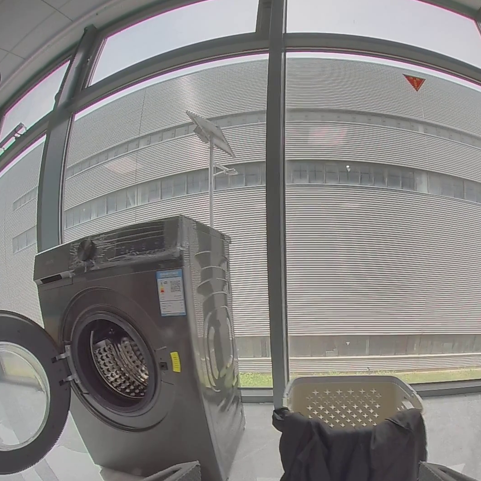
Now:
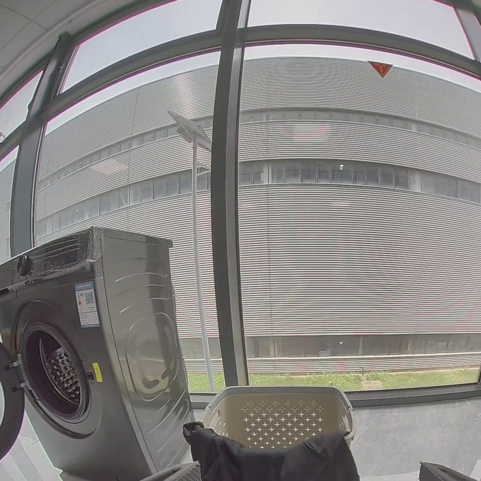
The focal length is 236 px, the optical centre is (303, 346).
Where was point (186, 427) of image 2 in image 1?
[275, 412]
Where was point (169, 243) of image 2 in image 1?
[228, 239]
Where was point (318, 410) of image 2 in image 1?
[377, 397]
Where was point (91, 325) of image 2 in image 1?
[174, 313]
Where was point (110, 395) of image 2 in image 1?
[185, 385]
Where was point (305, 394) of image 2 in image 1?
[366, 382]
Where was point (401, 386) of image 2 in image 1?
[430, 380]
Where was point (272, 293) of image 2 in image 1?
[317, 291]
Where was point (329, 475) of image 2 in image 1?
[410, 447]
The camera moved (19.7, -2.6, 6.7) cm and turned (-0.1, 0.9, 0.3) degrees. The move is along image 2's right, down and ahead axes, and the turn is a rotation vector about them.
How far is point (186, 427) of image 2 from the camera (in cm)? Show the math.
In image 1: (275, 412)
Lens distortion: too large to triangulate
Depth ≈ 50.4 cm
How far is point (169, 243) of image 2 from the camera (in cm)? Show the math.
In image 1: (228, 239)
Lens distortion: too large to triangulate
Depth ≈ 75.4 cm
